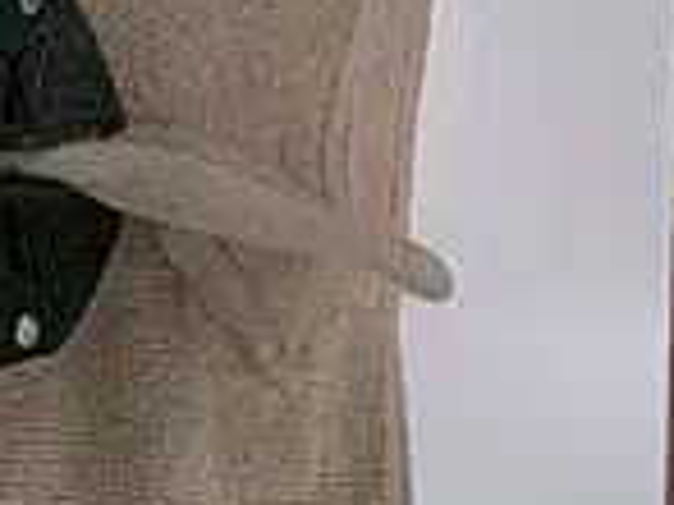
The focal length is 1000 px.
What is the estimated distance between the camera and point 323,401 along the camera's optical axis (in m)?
0.25

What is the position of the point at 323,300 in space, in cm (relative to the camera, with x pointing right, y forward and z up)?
(-0.2, 24.5, -1.1)

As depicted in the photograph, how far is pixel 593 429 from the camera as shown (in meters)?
0.39

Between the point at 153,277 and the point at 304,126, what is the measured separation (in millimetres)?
62

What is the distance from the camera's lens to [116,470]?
0.661 ft

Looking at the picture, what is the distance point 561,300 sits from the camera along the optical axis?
1.226ft

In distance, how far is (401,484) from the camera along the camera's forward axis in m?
0.27

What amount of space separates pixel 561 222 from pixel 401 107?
0.12 meters

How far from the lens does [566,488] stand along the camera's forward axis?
36.8 centimetres

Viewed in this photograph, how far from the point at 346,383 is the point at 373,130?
2.69 inches

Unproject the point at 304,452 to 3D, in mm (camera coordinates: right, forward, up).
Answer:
(-7, 246, -47)

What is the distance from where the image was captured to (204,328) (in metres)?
0.22

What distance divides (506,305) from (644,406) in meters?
0.12

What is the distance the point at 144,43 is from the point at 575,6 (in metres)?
0.24

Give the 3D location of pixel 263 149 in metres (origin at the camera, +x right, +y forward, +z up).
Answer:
(-0.017, 0.241, 0.025)

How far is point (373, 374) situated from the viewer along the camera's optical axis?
0.26 m

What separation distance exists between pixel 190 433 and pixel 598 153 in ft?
0.83

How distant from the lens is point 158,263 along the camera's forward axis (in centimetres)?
21.3
